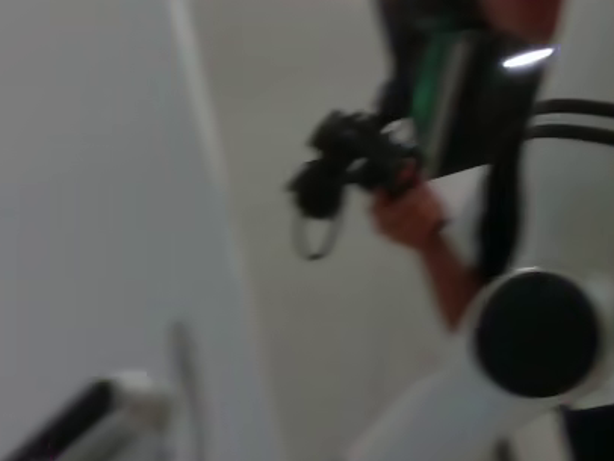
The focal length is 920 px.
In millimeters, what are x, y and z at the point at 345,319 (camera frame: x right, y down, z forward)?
(77, 180, 1858)

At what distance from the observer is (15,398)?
817mm

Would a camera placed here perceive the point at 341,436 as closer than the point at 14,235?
No

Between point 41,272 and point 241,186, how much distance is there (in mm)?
1112

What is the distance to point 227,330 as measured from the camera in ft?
2.727

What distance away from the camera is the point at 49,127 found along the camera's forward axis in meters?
0.875

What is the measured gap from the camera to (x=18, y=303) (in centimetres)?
83.8

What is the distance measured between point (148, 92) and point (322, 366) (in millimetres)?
1056

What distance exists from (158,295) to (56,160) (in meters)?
0.166

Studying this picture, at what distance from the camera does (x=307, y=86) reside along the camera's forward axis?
78.48 inches

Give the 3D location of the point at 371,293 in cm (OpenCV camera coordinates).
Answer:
(12.9, 12.9, 186.9)

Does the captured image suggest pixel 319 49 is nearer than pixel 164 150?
No

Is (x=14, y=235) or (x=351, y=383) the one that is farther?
(x=351, y=383)

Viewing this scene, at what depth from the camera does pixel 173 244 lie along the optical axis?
2.768ft

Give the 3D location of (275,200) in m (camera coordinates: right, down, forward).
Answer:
(-0.065, -0.064, 1.932)

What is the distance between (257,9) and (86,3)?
117.6 cm

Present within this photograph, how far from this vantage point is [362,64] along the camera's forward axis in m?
2.007

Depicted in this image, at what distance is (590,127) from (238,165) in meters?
1.436

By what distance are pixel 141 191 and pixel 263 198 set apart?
1.080m

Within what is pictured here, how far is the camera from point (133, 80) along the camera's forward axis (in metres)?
0.882

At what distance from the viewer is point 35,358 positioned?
824 millimetres
